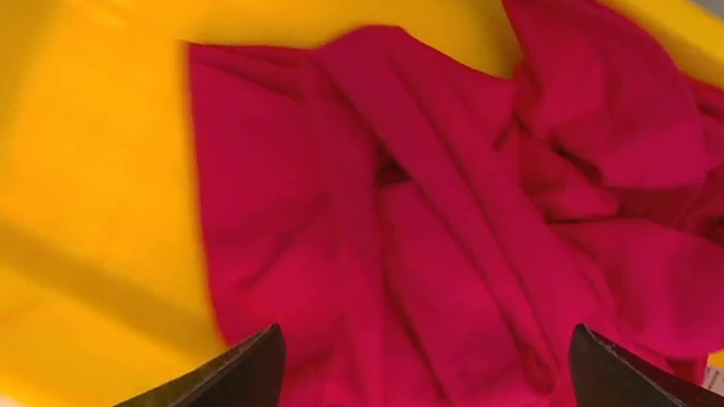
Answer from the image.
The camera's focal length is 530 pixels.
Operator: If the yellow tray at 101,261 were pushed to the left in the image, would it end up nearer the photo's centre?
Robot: no
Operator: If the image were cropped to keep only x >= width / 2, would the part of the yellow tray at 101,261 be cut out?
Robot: yes
